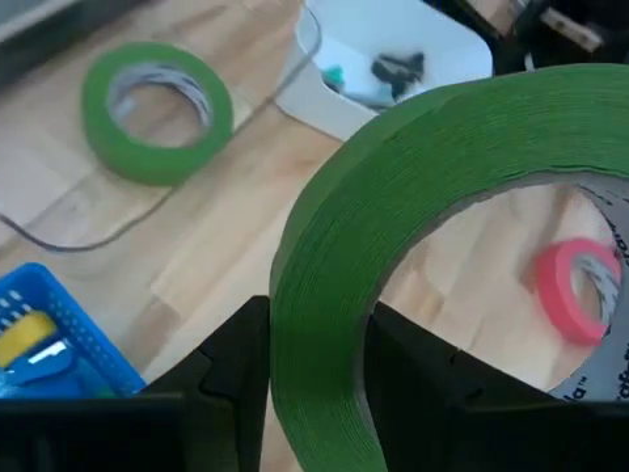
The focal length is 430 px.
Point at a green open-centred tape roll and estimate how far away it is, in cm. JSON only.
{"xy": [143, 63], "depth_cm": 34.6}
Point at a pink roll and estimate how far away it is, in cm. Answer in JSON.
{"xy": [578, 323], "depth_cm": 43.1}
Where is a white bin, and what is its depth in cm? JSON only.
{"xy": [371, 28], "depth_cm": 44.1}
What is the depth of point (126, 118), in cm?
35.3
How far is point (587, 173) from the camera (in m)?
0.08
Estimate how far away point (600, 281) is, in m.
0.48
